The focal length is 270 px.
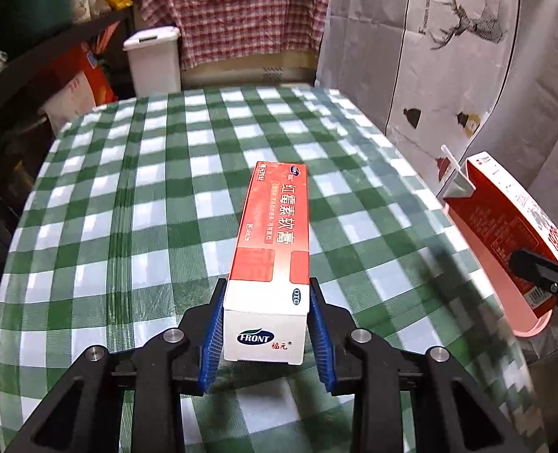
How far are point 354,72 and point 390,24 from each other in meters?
0.27

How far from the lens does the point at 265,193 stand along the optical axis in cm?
15.0

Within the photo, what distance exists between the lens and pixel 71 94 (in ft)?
1.30

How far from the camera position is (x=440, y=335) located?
0.17m

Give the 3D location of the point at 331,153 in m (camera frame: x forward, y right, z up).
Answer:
(0.309, 0.064, 0.088)

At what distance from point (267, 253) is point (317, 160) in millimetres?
203

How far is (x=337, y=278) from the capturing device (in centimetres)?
20.3

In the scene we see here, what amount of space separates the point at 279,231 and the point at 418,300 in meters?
0.14

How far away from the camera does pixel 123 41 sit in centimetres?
74.1

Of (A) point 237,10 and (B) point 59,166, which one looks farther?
(A) point 237,10

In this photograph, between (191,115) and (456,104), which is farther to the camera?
(456,104)

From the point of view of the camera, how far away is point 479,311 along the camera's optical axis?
0.610ft

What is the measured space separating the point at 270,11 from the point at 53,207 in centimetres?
112.6

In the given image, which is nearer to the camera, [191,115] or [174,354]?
[174,354]

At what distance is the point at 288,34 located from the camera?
3.206ft

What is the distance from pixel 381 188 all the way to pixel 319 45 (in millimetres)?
1060

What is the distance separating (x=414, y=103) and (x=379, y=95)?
164 mm

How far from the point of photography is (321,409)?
14.0 centimetres

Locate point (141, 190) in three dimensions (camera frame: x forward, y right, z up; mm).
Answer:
(242, -137, 35)

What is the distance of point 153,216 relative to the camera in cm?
22.3

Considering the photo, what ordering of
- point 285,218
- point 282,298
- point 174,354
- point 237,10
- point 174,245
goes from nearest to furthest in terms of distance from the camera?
1. point 174,354
2. point 282,298
3. point 285,218
4. point 174,245
5. point 237,10

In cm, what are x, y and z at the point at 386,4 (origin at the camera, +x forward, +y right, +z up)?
(53.0, 32.3, 64.4)

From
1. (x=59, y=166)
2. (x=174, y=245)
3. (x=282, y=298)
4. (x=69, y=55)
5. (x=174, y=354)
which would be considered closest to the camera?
(x=174, y=354)
